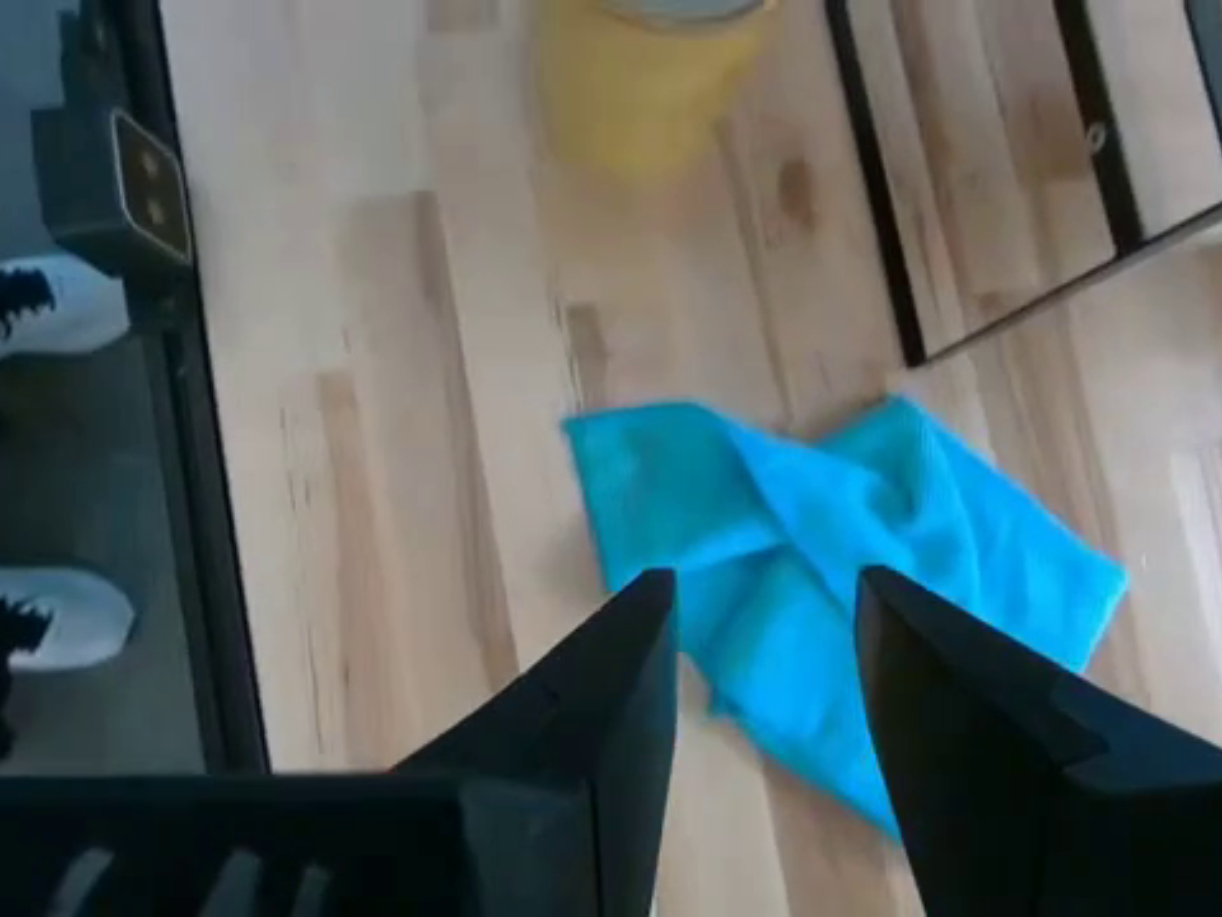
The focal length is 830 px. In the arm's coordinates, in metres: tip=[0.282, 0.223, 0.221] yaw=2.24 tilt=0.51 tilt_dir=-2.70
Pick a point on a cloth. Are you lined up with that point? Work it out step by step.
Cloth: pixel (823, 574)
Spot straight below the gripper: (652, 579)
Error right in the image ≈ 0.067 m
Error up in the image ≈ 0.001 m
Image right, in the arm's axes = (cos(yaw), sin(yaw)) = (cos(2.24), sin(2.24)) = (-0.620, 0.784)
Image up, in the arm's axes = (-sin(yaw), cos(yaw)) = (-0.784, -0.620)
Move = error right * image right + error up * image up = 0.067 * (-0.620, 0.784) + 0.001 * (-0.784, -0.620) = (-0.042, 0.052) m
Target = tip + move = (0.282, 0.223) + (-0.042, 0.052) = (0.240, 0.275) m
Length of the move = sqrt((-0.042)^2 + 0.052^2) = 0.067 m
Lined up (within 0.02 m)? 0.067 >= 0.02, so no
